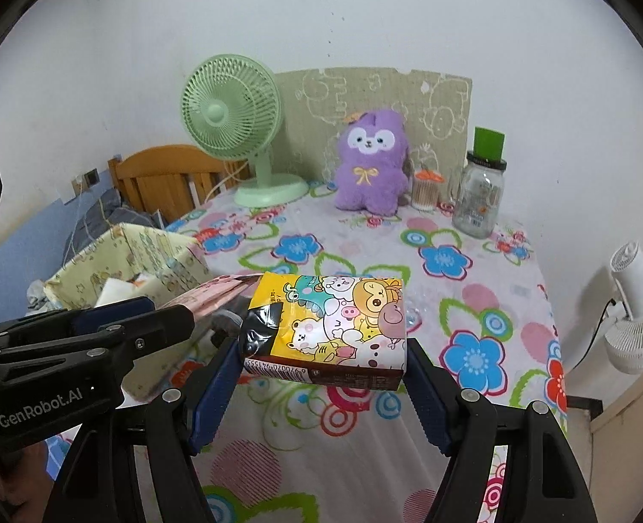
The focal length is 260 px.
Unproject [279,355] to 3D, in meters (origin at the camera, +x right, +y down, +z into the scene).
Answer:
(-0.018, 0.039, 0.104)

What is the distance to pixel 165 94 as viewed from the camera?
0.66 m

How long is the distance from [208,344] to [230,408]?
82 mm

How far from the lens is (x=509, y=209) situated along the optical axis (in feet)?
1.52

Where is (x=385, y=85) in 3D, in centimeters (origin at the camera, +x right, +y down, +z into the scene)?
(13.2, -36.5, 44.4)

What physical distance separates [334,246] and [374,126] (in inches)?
10.38

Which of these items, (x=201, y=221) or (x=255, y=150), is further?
(x=201, y=221)

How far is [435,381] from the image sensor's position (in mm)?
79

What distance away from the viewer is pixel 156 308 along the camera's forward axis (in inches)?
7.64

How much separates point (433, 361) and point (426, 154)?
1.433 feet

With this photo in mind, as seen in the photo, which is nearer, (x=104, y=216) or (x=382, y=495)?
(x=382, y=495)

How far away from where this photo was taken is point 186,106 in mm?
393

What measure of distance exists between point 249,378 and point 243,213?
1.198 ft

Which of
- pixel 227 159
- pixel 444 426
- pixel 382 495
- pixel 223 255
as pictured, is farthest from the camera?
pixel 227 159

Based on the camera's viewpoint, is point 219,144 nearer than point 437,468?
No

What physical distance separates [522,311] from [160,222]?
117.1cm

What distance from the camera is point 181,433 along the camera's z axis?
0.06 m

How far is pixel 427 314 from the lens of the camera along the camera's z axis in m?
0.27

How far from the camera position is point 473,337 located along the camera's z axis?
0.24 metres

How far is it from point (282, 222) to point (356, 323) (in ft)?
1.23

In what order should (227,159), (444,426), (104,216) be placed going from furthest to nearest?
(104,216)
(227,159)
(444,426)

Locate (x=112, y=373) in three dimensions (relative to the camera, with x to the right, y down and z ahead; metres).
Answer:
(-0.070, 0.036, 0.061)

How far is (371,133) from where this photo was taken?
0.45 m
